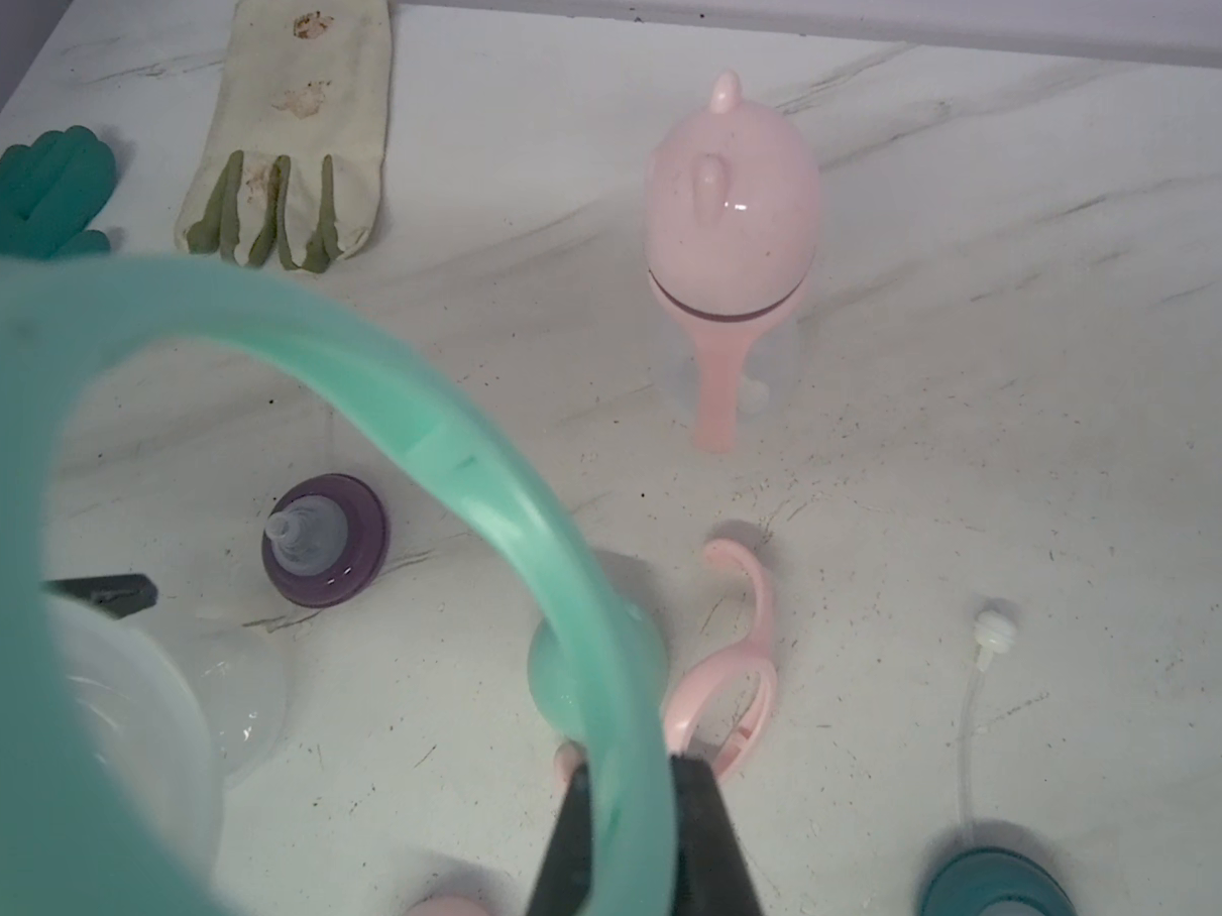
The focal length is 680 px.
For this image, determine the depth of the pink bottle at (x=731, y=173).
Approximately 0.225 m.

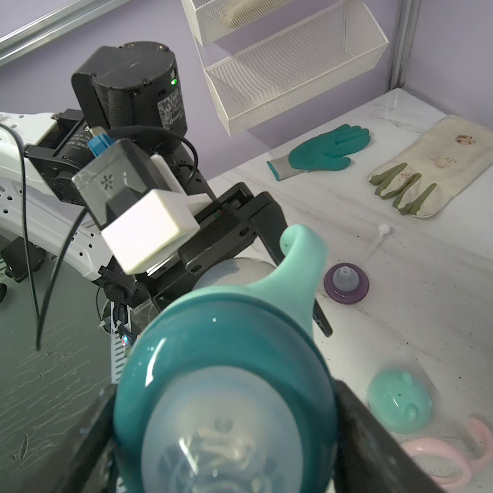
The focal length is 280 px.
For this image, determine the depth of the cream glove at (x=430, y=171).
Approximately 0.533 m.

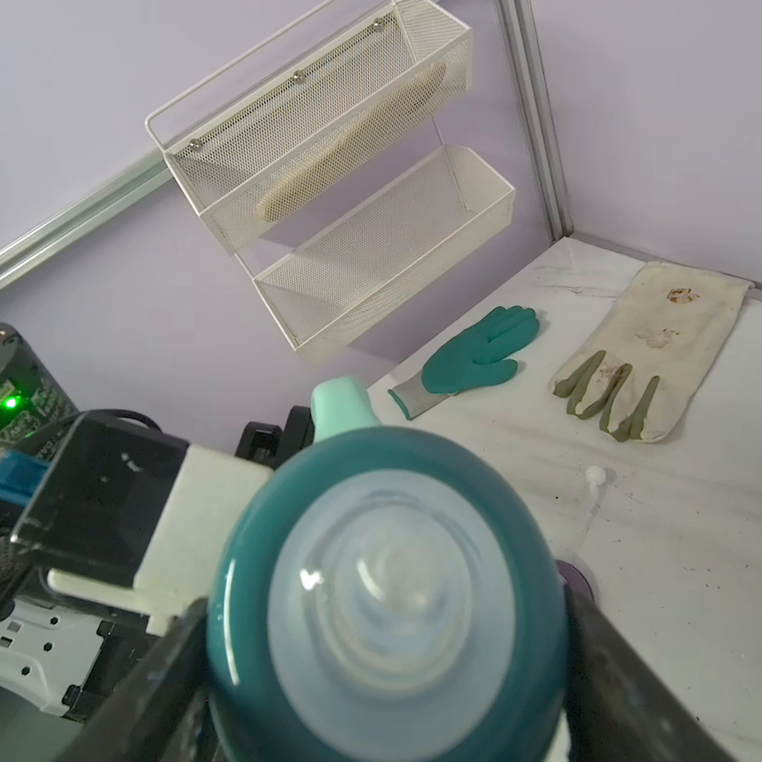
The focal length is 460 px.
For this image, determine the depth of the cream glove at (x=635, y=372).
Approximately 0.521 m.

